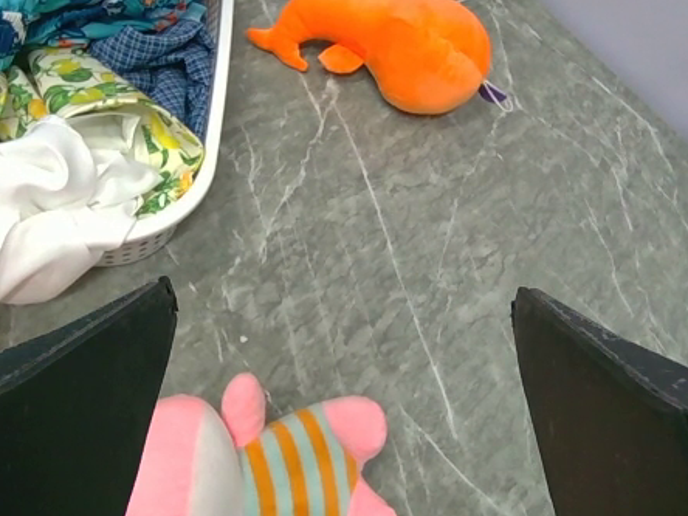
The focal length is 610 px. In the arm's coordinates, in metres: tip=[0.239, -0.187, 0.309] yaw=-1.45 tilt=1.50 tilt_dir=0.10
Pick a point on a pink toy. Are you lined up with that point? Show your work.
Pink toy: at (236, 493)
Going straight down, the gripper lands at: (236, 490)
Error right in the picture ≈ 0.000 m
Error up in the picture ≈ -0.002 m
Picture right, in the arm's axes = (cos(yaw), sin(yaw)) = (cos(-1.45), sin(-1.45)) = (0.121, -0.993)
Picture up, in the arm's axes = (-sin(yaw), cos(yaw)) = (0.993, 0.121)
Move = error right * picture right + error up * picture up = 0.000 * (0.121, -0.993) + (-0.002) * (0.993, 0.121) = (-0.002, 0.000) m
Goal = tip + move = (0.239, -0.187) + (-0.002, 0.000) = (0.237, -0.187) m
Length of the move = sqrt((-0.002)^2 + 0.000^2) = 0.002 m
Lined up (within 0.02 m)? 0.002 < 0.02, so yes
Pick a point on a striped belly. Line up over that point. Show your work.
Striped belly: at (298, 471)
Going straight down, the gripper lands at: (236, 490)
Error right in the picture ≈ 0.033 m
Error up in the picture ≈ 0.013 m
Picture right, in the arm's axes = (cos(yaw), sin(yaw)) = (cos(-1.45), sin(-1.45)) = (0.121, -0.993)
Picture up, in the arm's axes = (-sin(yaw), cos(yaw)) = (0.993, 0.121)
Move = error right * picture right + error up * picture up = 0.033 * (0.121, -0.993) + 0.013 * (0.993, 0.121) = (0.017, -0.031) m
Goal = tip + move = (0.239, -0.187) + (0.017, -0.031) = (0.256, -0.218) m
Length of the move = sqrt(0.017^2 + (-0.031)^2) = 0.035 m
Lined up already (within 0.02 m)? 0.035 >= 0.02, so no
